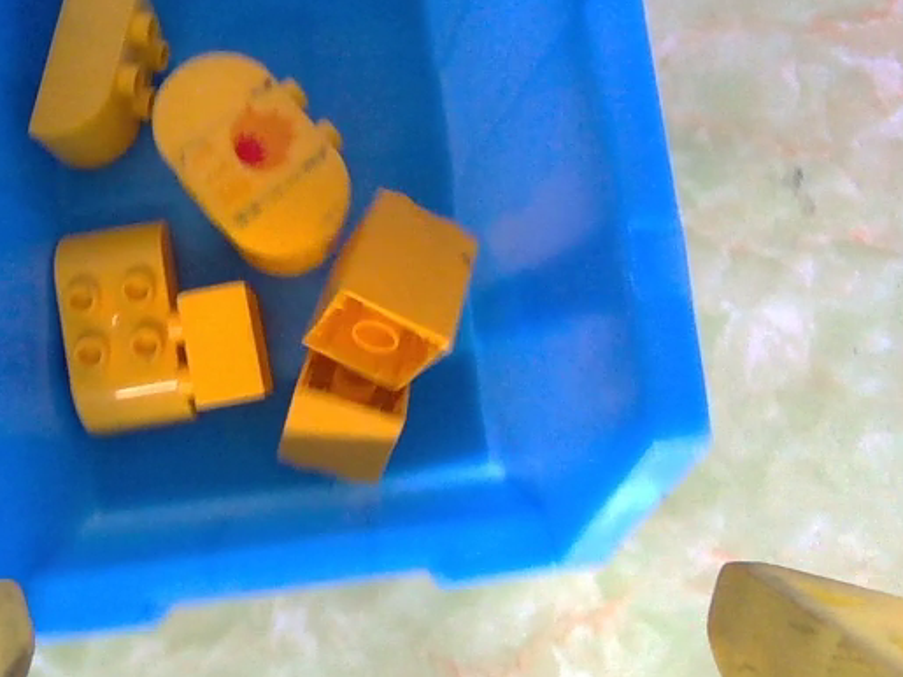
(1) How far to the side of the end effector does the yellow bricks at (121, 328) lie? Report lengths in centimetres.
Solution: Should be 6.9cm left.
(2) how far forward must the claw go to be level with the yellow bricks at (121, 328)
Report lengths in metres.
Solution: Roughly 0.110m ahead of the tips.
